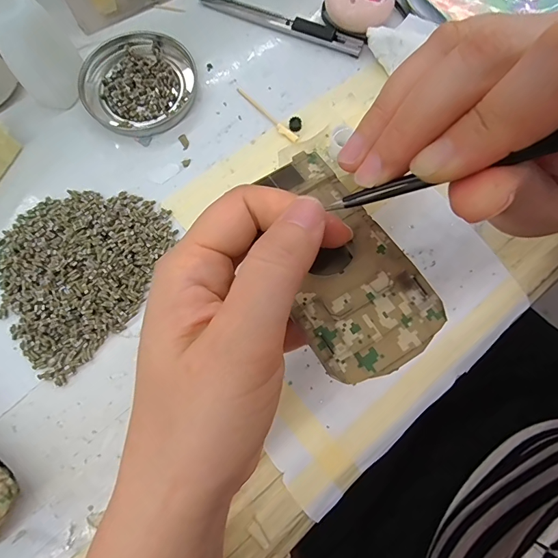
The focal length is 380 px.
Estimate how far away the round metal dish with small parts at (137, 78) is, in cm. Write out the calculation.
Opposite edges: (77, 84), (197, 84)
Physical size ≈ 8.5 cm
Apparent size = 197 - 77 = 120 px
Depth = focal length * physical size / apparent size = 380 * 8.5 / 120 = 26.9 cm
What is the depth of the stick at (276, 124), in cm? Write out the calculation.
Opposite edges: (237, 90), (298, 140)
Physical size ≈ 5.5 cm
Apparent size = sqrt((298 - 237)^2 + (140 - 90)^2) = 79 px
Depth = focal length * physical size / apparent size = 380 * 5.5 / 79 = 26.5 cm
